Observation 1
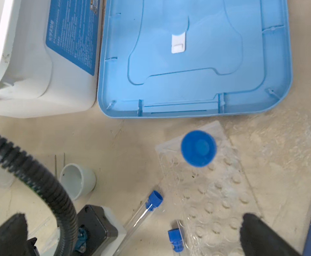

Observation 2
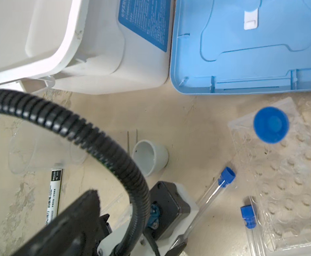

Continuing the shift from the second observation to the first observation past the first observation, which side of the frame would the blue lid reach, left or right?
Left.

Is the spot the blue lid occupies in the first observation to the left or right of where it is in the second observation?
Left.

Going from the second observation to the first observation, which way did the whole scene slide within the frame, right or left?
Left.

